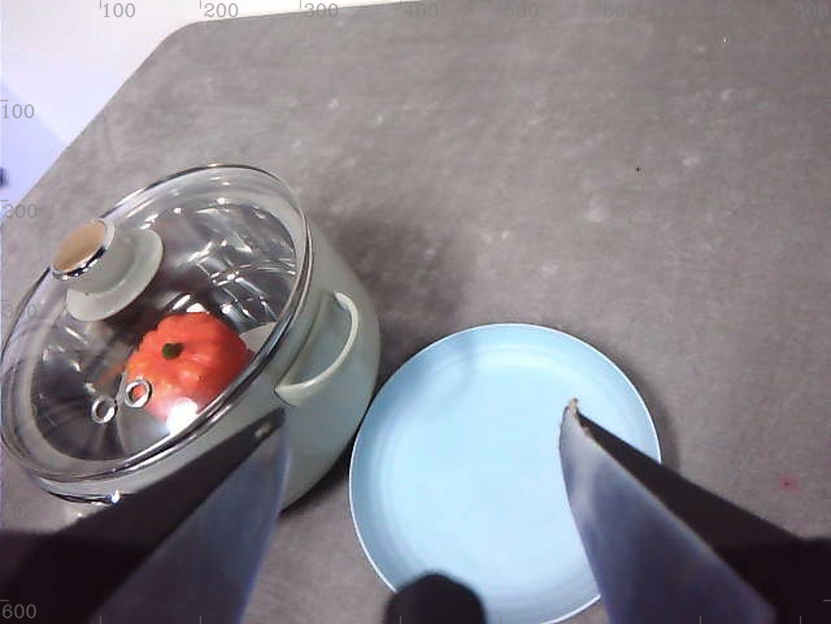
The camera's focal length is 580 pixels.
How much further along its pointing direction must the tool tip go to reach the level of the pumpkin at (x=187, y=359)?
24.4 cm from the fingertips.

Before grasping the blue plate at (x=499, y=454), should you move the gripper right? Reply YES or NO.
YES

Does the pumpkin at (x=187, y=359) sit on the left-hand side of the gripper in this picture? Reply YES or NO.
YES

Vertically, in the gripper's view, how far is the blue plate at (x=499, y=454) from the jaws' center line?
16.2 cm down in the wrist view.

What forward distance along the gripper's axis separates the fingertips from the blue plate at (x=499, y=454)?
21.9 cm forward.

